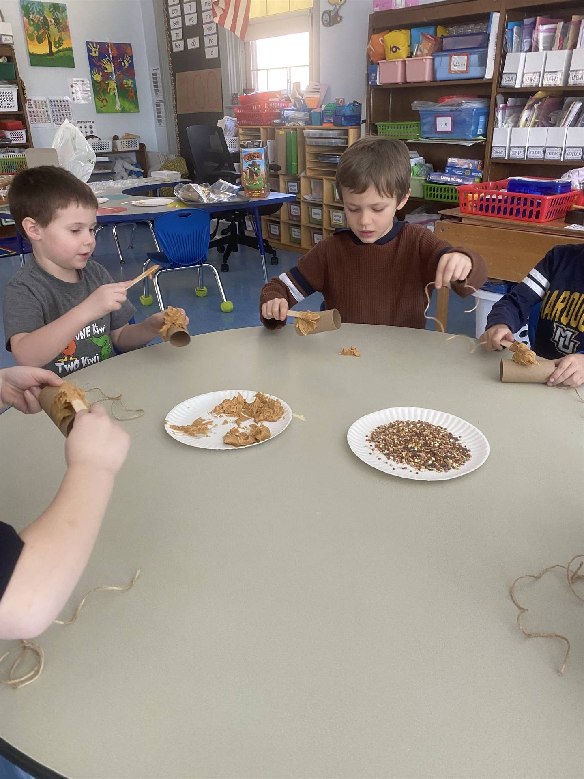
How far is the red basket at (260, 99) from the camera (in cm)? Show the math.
Opposite edges: (238, 101), (282, 94)
Physical span ≈ 40.4 cm
Span in the image = √((282 − 238)² + (101 − 94)²) = 45 px
Focal length ≈ 570 px
Distance = focal length × physical span ÷ span in the image = 570 × 40.4 ÷ 45 = 511.7 cm
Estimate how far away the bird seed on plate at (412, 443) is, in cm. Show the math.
Opposite edges: (372, 431), (469, 460)
Physical span ≈ 16.0 cm
Span in the image = √((469 − 372)² + (460 − 431)²) = 101 px
Distance = focal length × physical span ÷ span in the image = 570 × 16.0 ÷ 101 = 90.3 cm
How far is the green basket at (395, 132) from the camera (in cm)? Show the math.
Opposite edges: (376, 132), (420, 130)
Physical span ≈ 31.5 cm
Span in the image = √((420 − 376)² + (132 − 130)²) = 44 px
Distance = focal length × physical span ÷ span in the image = 570 × 31.5 ÷ 44 = 408.1 cm
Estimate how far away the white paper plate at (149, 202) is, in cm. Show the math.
Opposite edges: (131, 203), (174, 201)
Physical span ≈ 28.4 cm
Span in the image = √((174 − 131)² + (203 − 201)²) = 43 px
Distance = focal length × physical span ÷ span in the image = 570 × 28.4 ÷ 43 = 376.5 cm
